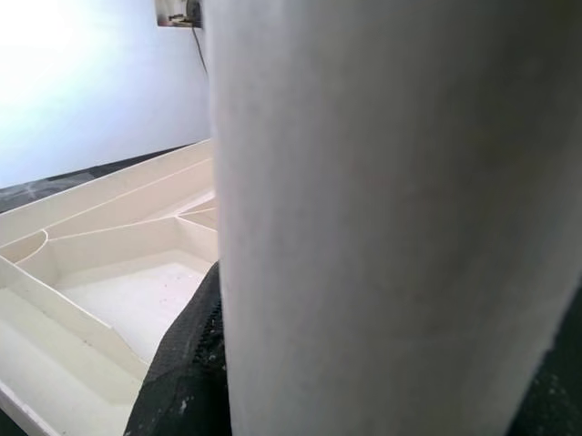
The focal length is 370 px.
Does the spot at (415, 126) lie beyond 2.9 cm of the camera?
yes
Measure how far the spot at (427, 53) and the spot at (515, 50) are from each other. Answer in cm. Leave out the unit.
1.0
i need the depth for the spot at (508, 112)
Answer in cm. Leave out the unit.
4.3
